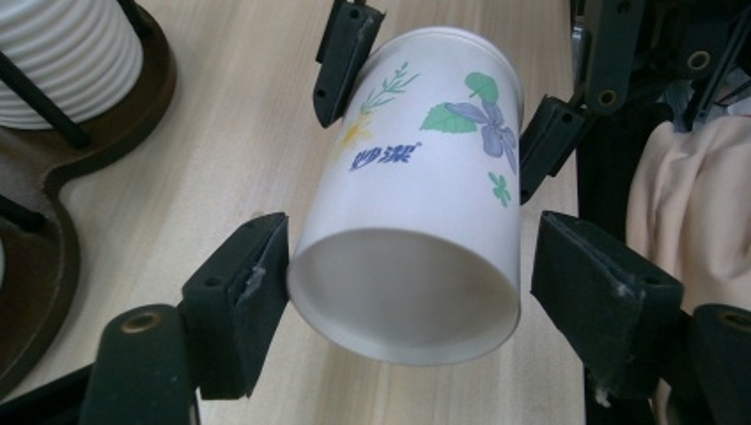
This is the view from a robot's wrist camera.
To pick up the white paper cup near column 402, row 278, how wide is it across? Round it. 5 cm
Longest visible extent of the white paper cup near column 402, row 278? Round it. 10 cm
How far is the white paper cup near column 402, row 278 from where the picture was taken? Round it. 9 cm
